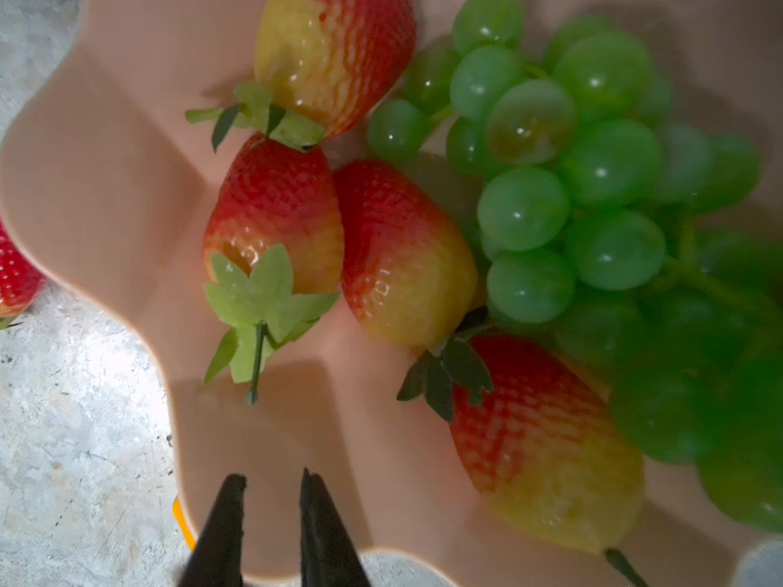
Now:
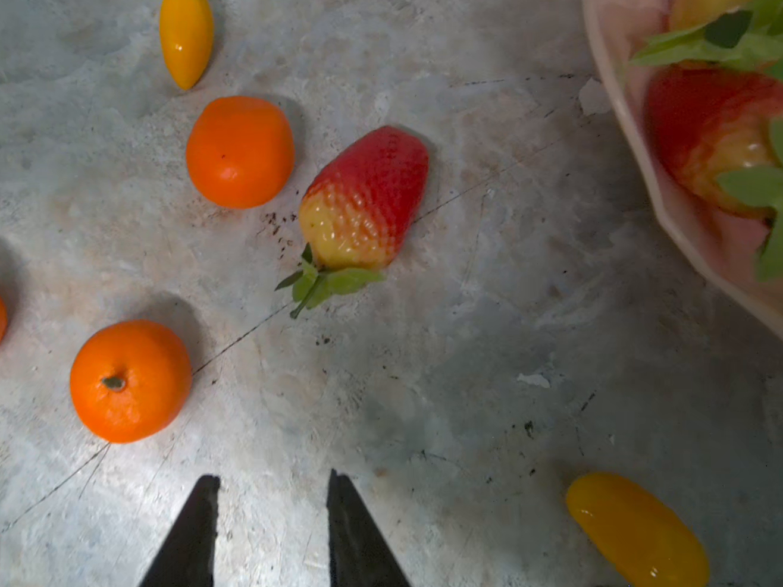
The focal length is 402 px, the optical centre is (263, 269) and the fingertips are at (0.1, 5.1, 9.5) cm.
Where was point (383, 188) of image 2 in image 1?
out of view
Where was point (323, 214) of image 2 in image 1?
out of view
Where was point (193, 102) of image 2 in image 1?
out of view
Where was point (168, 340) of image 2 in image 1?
out of view
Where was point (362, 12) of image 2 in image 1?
[23, 8]
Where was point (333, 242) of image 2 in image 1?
out of view
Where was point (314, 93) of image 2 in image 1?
out of view
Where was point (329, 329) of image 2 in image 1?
[11, 350]
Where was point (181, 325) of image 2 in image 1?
out of view
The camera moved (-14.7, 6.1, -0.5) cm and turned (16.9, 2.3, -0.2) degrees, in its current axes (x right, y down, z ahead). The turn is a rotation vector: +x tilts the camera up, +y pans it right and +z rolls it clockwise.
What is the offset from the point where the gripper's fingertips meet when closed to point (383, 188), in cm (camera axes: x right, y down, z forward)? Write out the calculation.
In image 1: out of view, so can't triangulate
Depth ≈ 14.1 cm
Right of the camera = (x − centre x) × depth / focal length = (383 − 263) × 14.1 / 402 = 4.2 cm
Down from the camera = (y − centre y) × depth / focal length = (188 − 269) × 14.1 / 402 = -2.8 cm
Offset = (right, down, depth) − fingertips = (4.2, -2.8, 14.1) − (0.1, 5.1, 9.5) = (4.1, -7.9, 4.6) cm
Is that point where the fingertips would close? no
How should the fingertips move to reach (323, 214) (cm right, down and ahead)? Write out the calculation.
In image 1: out of view, so can't triangulate
Depth ≈ 14.0 cm
Right of the camera = (x − centre x) × depth / focal length = (323 − 263) × 14.0 / 402 = 2.1 cm
Down from the camera = (y − centre y) × depth / focal length = (214 − 269) × 14.0 / 402 = -1.9 cm
Offset = (right, down, depth) − fingertips = (2.1, -1.9, 14.0) − (0.1, 5.1, 9.5) = (2.0, -7.0, 4.5) cm
Is that point where the fingertips would close? no
